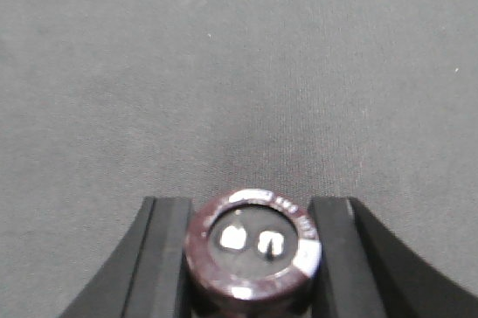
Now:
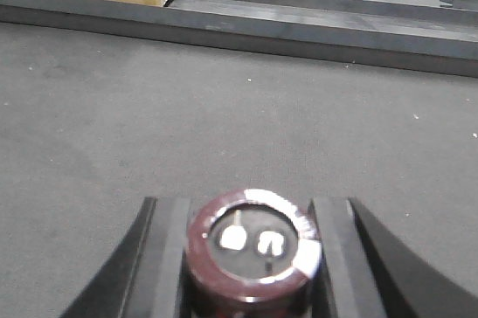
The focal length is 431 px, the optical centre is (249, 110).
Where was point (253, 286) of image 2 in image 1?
moved
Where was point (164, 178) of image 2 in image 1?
[115, 46]
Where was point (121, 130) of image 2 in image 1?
out of view
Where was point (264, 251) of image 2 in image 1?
moved
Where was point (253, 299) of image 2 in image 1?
moved
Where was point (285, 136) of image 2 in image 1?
out of view
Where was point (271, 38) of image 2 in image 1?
out of view
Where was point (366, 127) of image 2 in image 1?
out of view
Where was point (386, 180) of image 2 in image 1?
[427, 26]
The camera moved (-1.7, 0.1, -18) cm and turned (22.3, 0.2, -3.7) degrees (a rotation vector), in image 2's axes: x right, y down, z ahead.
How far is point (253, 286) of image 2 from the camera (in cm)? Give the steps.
Match in image 1: it moved, so can't triangulate
Depth ≈ 8.3 cm
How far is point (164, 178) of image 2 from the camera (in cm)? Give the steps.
Match in image 1: (115, 46)
Lens distortion: small
Without the rotation = (115, 46) rotated by (-22.3, -0.2, 3.7) degrees = (110, 207)
Parallax in x = 110 − 164 = -54 px
Pixels from centre = 110 − 249 = -139 px
Depth = (focal length × move right − pixels from centre × move ahead) ÷ parallax = (431 × (-1.7) − (-139) × (-18)) ÷ (-54) = (-732.7 − 2502) ÷ (-54) = -3234.7 ÷ (-54) = 59.9 cm
